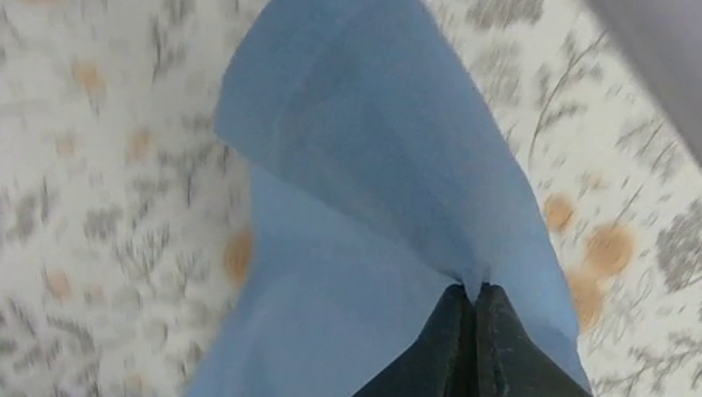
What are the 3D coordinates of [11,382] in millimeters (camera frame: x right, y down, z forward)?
(-179, 100, 396)

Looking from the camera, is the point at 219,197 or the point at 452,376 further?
the point at 219,197

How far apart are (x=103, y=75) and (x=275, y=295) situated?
15.5 centimetres

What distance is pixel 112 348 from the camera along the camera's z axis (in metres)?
0.395

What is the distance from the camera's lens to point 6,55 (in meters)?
0.406

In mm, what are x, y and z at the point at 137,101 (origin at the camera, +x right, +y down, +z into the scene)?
(-115, -53, 402)

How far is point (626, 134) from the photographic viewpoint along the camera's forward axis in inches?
15.20

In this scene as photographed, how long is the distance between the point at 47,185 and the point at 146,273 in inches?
2.81

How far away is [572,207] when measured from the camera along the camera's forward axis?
0.386 m

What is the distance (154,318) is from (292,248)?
3.54 inches

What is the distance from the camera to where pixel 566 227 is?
385 mm

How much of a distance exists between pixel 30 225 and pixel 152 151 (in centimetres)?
7.6

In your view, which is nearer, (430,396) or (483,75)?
(430,396)

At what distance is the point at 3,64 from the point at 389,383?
38.2 cm

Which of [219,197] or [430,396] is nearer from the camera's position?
[430,396]

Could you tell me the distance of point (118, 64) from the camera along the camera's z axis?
1.323 feet

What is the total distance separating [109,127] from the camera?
0.402 metres

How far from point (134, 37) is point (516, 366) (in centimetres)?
36.0

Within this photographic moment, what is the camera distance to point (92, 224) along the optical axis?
399 mm

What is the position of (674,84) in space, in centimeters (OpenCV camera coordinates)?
(19.6, -7.0, 38.1)

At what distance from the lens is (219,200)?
1.301 feet
